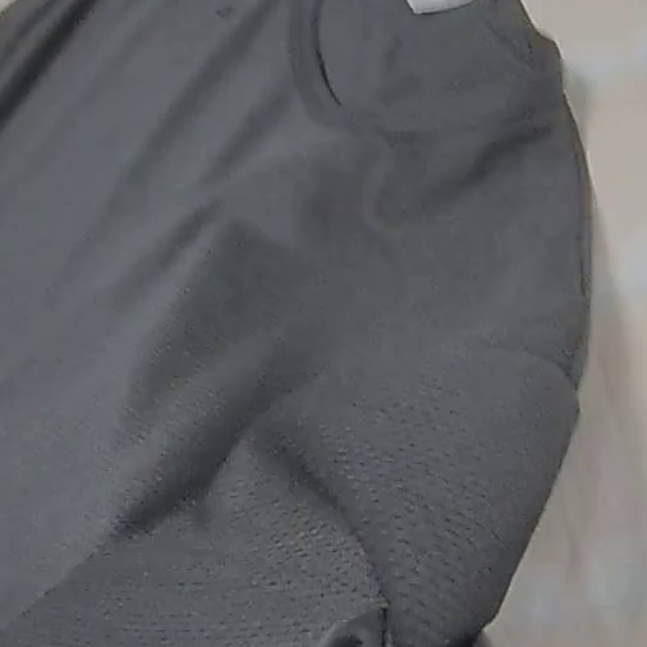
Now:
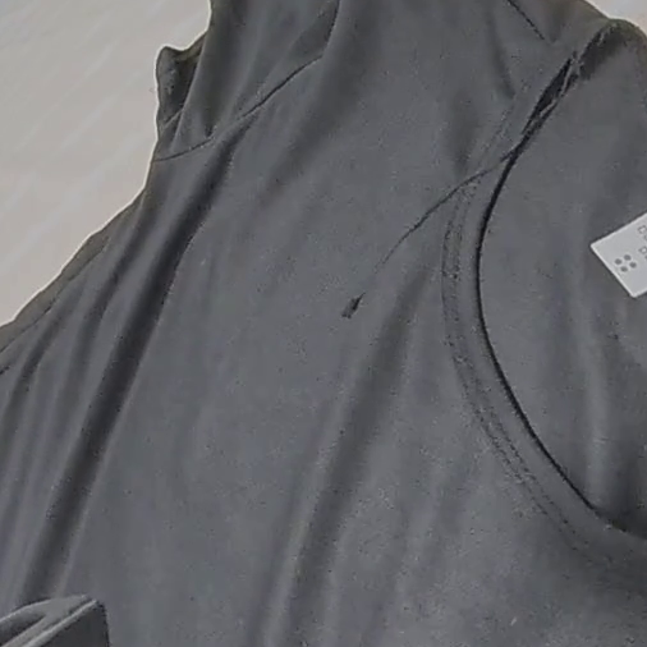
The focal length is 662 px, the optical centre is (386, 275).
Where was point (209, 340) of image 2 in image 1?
[108, 49]
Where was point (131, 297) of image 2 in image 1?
[50, 24]
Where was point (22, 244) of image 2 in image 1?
out of view
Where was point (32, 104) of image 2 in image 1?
out of view
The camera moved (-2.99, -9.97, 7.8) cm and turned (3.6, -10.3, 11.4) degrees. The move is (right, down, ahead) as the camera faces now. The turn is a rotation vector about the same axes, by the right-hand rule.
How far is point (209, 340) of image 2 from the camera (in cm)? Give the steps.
In image 1: (108, 49)
Lens distortion: too large to triangulate
Estimated depth ≈ 27.4 cm
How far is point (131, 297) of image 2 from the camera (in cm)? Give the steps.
In image 1: (50, 24)
Lens distortion: too large to triangulate
Estimated depth ≈ 31.3 cm
